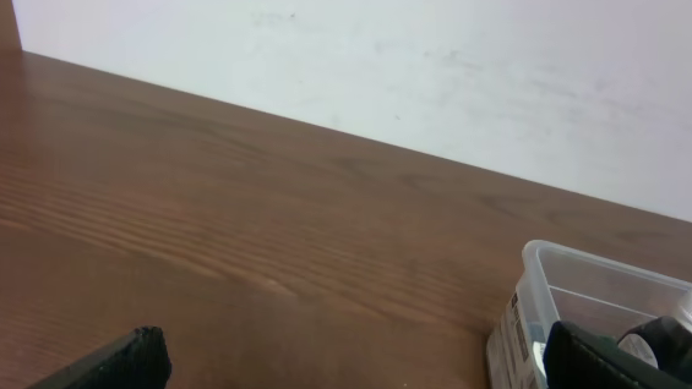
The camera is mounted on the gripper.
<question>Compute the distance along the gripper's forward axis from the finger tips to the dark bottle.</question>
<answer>11.2 centimeters</answer>
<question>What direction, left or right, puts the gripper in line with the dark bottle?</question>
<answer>right</answer>
